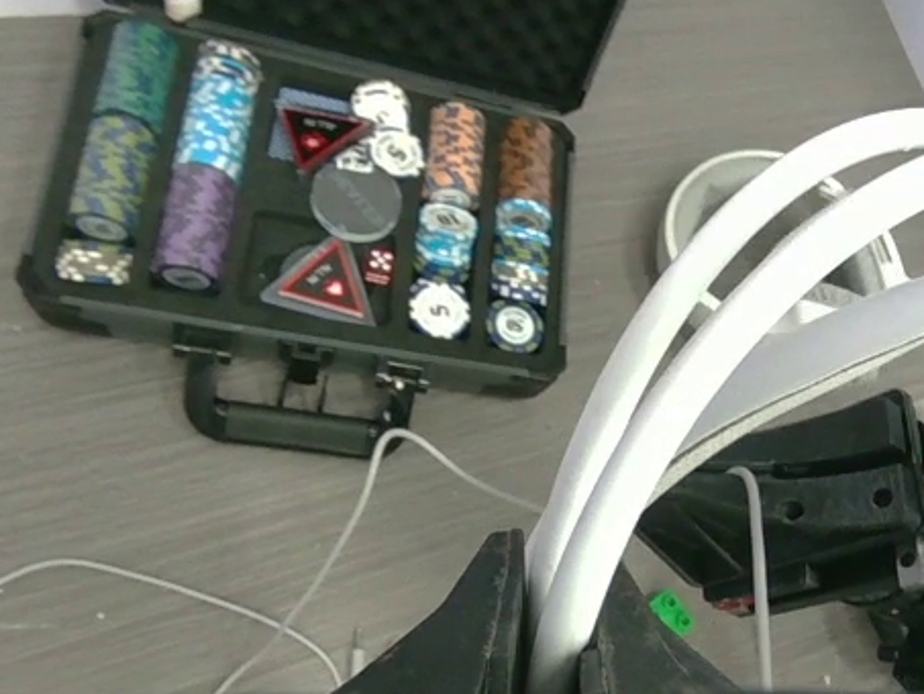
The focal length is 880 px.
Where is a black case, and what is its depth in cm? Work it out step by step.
Pixel: (476, 25)
Endpoints: (65, 124), (568, 221)
Apparent span = √((568 - 65)² + (221 - 124)²) = 512 px
Physical span ≈ 32.4 cm
Distance from the camera = focal length · physical span / apparent span = 880 · 32.4 / 512 = 55.7 cm
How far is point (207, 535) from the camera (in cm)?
54.3
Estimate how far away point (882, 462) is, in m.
0.333
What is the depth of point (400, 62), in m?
0.620
